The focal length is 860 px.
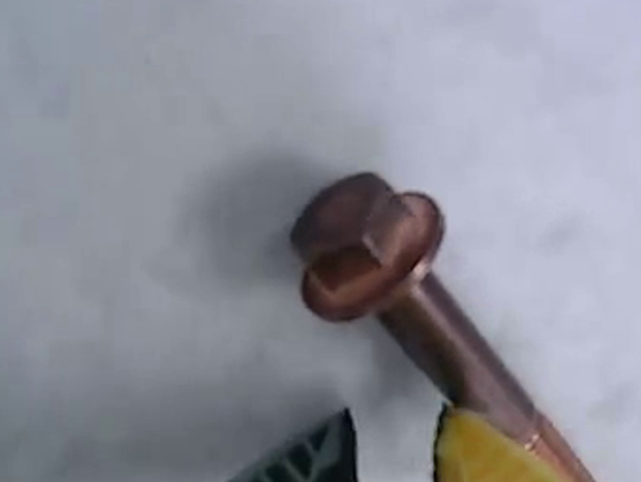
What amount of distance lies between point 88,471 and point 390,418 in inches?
1.87

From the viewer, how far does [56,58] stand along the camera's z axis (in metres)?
0.110

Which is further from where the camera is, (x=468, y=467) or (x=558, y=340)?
(x=558, y=340)

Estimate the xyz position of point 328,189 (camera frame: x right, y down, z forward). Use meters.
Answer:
(0.001, -0.007, 0.125)

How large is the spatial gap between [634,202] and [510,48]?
4.1 centimetres

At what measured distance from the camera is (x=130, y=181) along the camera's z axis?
11.6cm

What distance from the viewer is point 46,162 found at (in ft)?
0.364

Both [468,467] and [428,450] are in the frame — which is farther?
[428,450]

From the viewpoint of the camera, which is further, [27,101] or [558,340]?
[558,340]

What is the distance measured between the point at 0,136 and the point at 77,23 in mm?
16

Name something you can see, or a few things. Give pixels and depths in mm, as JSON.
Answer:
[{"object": "bolt", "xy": [375, 250], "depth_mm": 109}]

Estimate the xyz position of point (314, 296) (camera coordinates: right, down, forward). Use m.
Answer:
(-0.001, 0.008, 0.118)

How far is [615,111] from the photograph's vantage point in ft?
0.499

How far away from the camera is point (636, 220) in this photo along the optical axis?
159 millimetres

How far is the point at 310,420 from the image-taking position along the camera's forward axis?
13.3 centimetres

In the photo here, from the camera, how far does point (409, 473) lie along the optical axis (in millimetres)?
143

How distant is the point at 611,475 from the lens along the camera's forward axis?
16.5 cm
